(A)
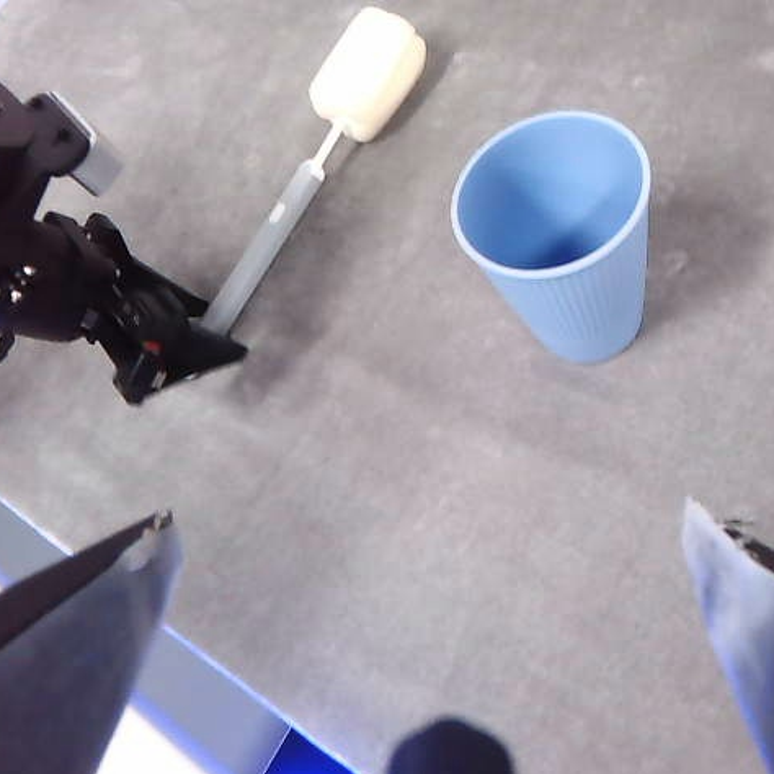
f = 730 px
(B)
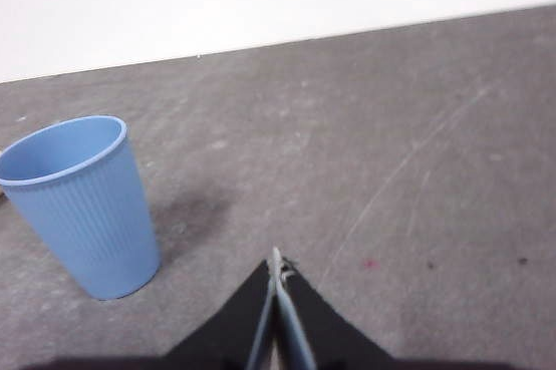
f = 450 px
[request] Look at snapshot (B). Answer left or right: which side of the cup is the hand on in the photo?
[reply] Right
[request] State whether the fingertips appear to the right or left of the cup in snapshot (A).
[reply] Left
